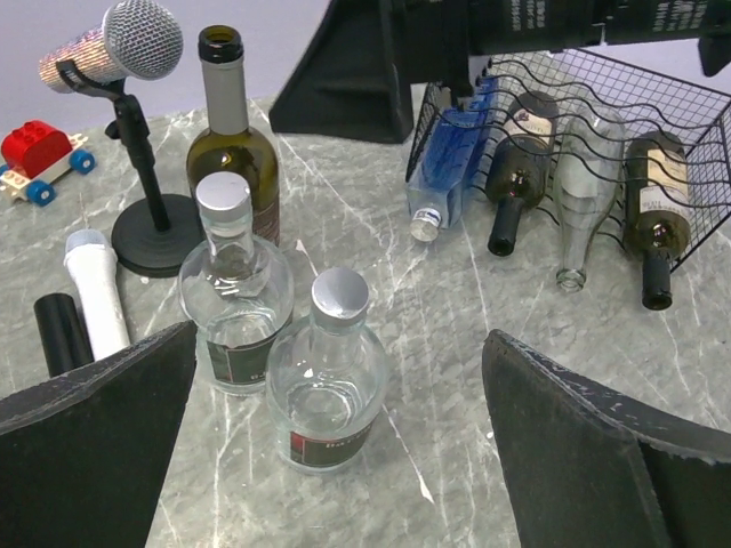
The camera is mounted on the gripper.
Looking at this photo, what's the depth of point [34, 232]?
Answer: About 55.1 centimeters.
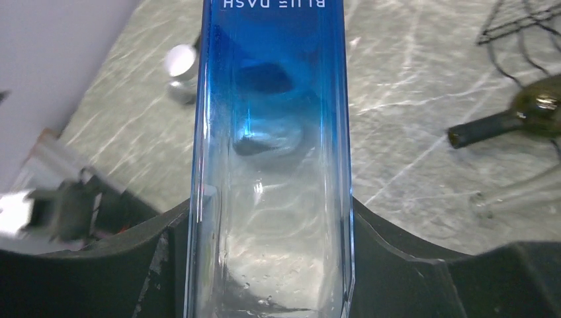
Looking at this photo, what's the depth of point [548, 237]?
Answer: About 35.9 centimeters.
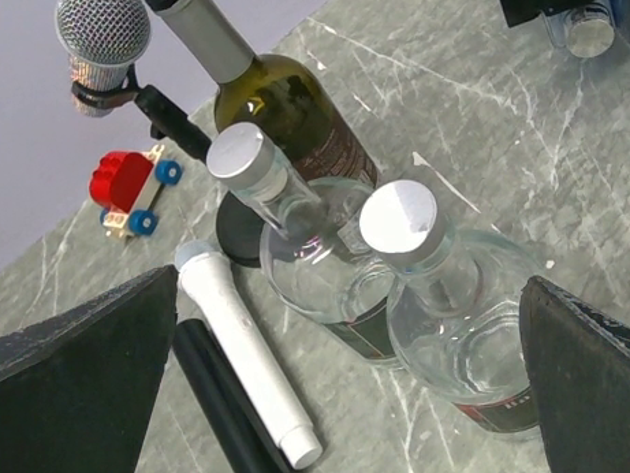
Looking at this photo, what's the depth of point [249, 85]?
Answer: About 35.8 centimeters.
